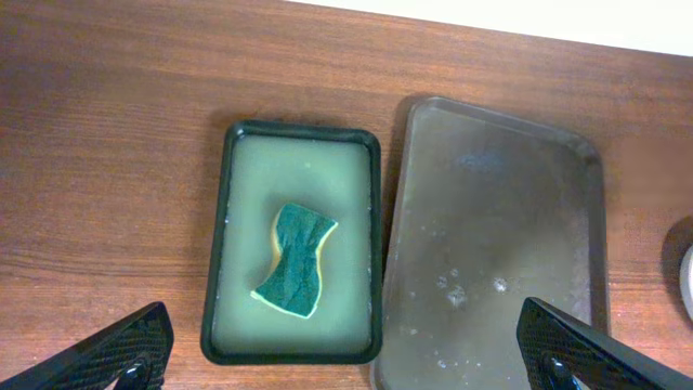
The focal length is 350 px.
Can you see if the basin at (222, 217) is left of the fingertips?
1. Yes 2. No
1
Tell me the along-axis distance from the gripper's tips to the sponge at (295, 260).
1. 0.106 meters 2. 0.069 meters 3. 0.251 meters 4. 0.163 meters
3
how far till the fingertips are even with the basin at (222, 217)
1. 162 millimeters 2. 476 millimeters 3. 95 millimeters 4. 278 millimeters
4
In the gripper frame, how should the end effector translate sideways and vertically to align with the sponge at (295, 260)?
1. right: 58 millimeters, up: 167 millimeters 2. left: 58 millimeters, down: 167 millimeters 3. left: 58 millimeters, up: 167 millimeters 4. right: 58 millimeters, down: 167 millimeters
2
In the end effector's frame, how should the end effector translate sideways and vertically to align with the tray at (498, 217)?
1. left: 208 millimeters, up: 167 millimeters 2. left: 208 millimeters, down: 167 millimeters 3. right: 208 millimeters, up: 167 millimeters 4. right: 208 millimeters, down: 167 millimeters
4
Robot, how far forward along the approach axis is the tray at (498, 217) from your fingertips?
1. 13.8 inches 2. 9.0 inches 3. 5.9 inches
1
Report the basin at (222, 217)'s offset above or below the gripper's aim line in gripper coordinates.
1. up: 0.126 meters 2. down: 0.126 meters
2
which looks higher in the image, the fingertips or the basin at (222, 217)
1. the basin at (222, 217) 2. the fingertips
1
